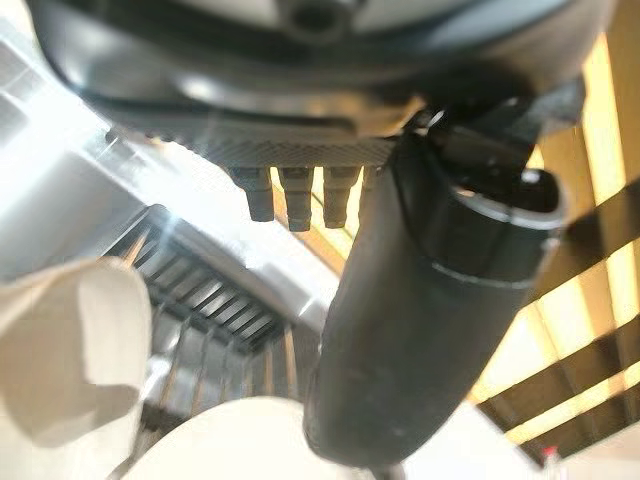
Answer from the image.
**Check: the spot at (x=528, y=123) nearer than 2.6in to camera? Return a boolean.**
True

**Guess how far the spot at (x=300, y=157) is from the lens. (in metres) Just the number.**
0.077

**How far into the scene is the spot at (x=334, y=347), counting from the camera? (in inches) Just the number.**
2.9

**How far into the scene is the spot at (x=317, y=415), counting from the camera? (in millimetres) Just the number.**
87

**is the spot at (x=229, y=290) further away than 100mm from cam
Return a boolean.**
True

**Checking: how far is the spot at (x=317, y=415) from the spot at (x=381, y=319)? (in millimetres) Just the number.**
43

